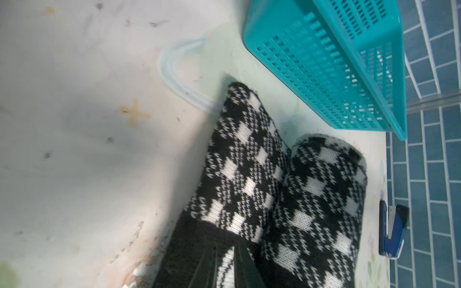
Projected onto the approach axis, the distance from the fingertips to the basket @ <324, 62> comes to 151 mm.
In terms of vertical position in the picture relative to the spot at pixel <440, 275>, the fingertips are further up.
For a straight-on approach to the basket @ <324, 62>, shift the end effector 115 mm right and 92 mm up.
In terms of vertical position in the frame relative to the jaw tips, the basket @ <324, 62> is further up.
